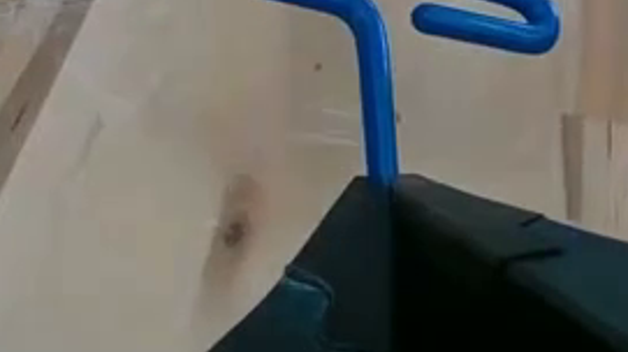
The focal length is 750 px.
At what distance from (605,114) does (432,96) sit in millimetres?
41

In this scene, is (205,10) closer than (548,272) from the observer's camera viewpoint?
No

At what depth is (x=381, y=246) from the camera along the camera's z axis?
0.084m

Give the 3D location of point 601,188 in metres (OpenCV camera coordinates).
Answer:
(0.063, 0.003, 0.164)

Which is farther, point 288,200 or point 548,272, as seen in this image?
point 288,200

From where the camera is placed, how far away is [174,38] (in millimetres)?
181

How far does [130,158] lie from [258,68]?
1.43 inches

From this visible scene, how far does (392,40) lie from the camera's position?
7.14 inches

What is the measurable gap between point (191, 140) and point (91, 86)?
28mm

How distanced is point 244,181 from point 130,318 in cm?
3.6

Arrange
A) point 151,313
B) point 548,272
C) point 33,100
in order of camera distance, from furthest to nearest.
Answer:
point 33,100, point 151,313, point 548,272

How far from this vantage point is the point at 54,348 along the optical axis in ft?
0.482

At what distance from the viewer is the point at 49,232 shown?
15.7 cm

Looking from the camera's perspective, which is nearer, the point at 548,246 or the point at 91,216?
the point at 548,246

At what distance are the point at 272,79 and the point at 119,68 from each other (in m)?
0.036

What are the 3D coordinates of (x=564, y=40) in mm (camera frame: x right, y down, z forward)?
(62, -34, 182)

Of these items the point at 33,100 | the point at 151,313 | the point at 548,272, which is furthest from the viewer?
the point at 33,100

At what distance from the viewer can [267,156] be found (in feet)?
0.545

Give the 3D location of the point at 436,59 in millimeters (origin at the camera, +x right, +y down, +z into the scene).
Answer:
(30, -28, 179)

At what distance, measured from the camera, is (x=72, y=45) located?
179 millimetres

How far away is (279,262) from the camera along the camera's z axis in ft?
0.510

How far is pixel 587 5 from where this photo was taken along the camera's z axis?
188 millimetres

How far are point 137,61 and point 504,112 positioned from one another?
0.087 metres
